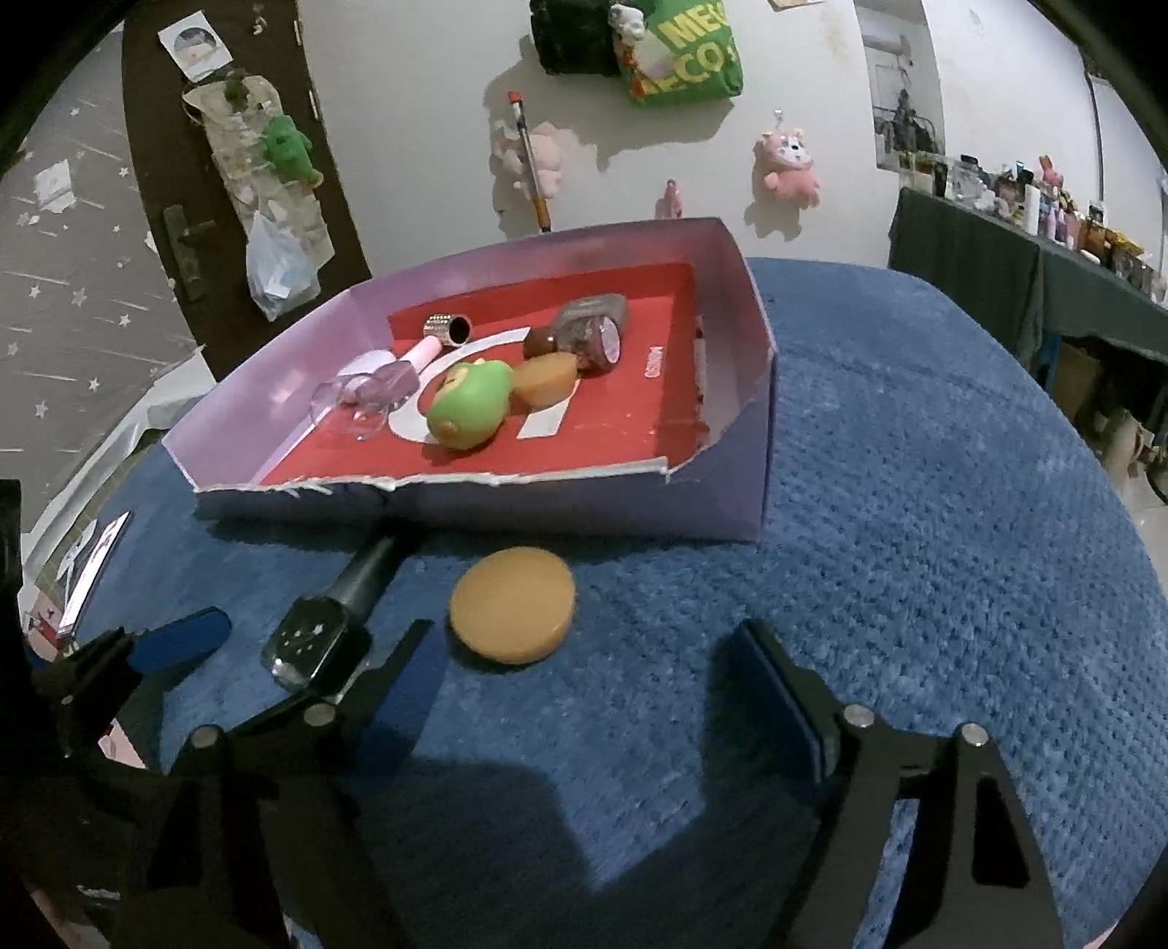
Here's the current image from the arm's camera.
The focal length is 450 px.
the green figurine located at [468, 409] overall length: 4.5 cm
which nearer the green figurine located at [468, 409] vs the round tan disc located at [512, 604]: the round tan disc
